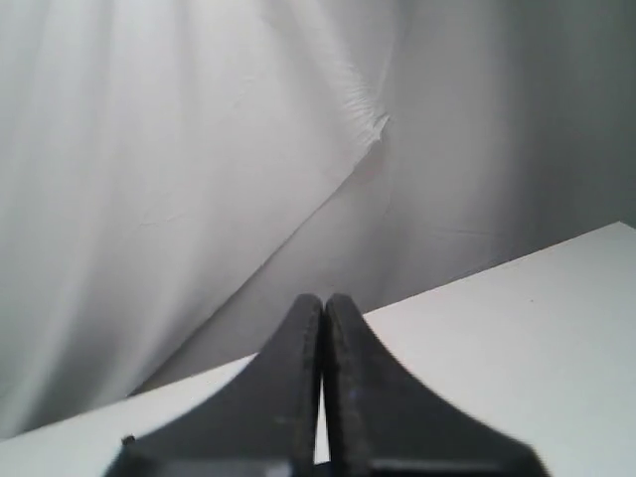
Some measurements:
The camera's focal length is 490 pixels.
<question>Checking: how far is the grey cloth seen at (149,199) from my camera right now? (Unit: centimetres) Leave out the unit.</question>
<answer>93.6</answer>
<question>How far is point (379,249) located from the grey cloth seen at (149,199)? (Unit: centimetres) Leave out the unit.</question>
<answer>45.1</answer>
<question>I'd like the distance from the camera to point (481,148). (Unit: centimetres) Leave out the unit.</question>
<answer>86.5</answer>
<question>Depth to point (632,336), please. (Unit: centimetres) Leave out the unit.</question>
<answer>45.4</answer>
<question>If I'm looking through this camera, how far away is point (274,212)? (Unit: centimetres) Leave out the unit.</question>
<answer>94.2</answer>
